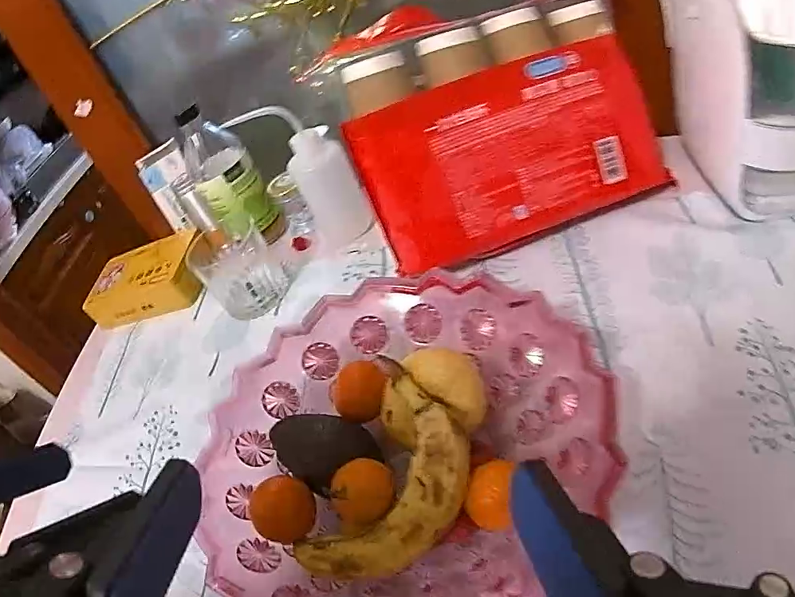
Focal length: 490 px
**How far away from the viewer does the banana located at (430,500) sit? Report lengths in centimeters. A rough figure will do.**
25 cm

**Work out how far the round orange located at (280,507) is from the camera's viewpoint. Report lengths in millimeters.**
285 mm

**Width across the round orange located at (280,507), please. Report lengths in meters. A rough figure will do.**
0.04 m

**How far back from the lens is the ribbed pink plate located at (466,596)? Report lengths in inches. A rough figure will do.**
9 in

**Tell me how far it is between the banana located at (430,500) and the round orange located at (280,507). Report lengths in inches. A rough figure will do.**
4 in

